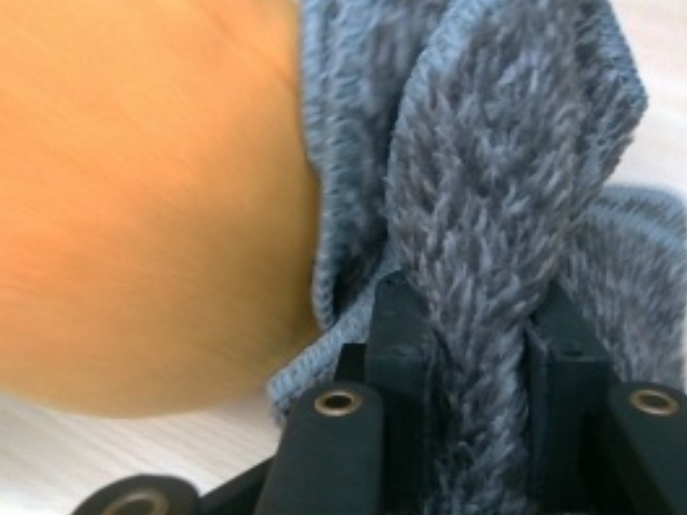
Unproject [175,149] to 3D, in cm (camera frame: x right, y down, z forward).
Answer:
(-3.0, -2.0, 10.9)

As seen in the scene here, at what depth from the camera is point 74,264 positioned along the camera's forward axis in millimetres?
108

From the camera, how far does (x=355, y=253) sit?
100 mm

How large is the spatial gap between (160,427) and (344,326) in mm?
101

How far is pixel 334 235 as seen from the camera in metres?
0.10

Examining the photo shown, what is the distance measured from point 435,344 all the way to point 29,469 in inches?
5.83

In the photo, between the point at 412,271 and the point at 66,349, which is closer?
the point at 412,271

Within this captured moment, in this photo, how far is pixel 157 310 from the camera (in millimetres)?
119

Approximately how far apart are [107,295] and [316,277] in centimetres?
4.1

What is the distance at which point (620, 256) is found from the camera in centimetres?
11.7

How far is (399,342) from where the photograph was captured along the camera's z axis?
2.96 inches

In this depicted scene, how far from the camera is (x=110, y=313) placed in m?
0.12

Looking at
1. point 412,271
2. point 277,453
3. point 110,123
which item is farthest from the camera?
point 110,123

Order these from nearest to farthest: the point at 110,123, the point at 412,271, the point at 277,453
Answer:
the point at 277,453 < the point at 412,271 < the point at 110,123

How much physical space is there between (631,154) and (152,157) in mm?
146

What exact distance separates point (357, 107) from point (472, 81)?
0.068ft

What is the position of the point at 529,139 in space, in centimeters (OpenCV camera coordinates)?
(2.5, -1.6, 7.5)

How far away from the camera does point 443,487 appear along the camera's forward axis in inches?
3.12

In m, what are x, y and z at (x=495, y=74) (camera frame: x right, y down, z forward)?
(0.020, -0.024, 0.074)

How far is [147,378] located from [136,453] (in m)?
0.05

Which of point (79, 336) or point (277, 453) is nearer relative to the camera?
point (277, 453)

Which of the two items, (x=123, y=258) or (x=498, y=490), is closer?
(x=498, y=490)

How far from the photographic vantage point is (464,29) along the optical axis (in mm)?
74
